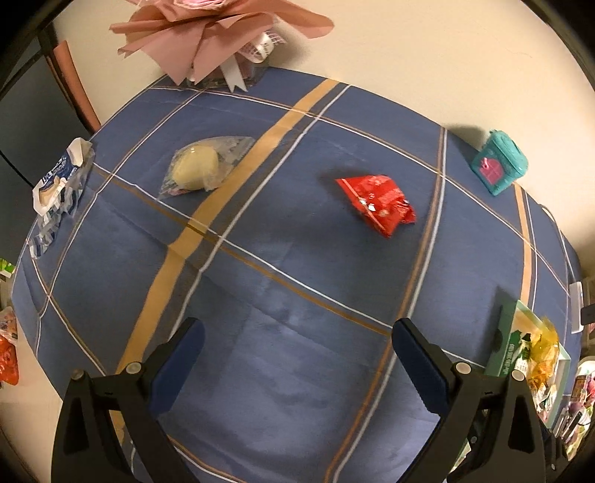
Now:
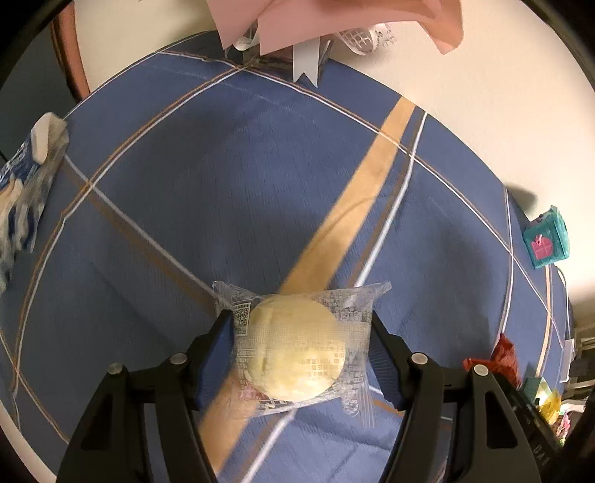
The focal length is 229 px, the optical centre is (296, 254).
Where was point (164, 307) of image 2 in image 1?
[146, 220]
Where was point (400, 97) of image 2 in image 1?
[324, 79]
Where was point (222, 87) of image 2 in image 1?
[188, 106]
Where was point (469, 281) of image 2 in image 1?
hidden
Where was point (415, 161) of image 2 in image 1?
[319, 119]
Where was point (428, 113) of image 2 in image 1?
[351, 85]
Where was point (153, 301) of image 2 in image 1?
[141, 219]
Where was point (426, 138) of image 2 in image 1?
[340, 102]
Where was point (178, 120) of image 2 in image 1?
[161, 131]
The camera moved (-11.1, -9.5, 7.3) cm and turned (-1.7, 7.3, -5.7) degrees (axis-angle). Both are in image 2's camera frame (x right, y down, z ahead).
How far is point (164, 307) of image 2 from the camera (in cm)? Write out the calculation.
Same point in image 1: (146, 220)
Lens distortion: too large to triangulate
Depth by eye ≈ 11.9 cm
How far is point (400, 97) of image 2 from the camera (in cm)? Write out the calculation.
Same point in image 1: (324, 79)
Lens distortion: too large to triangulate
Depth by eye ≈ 25.5 cm
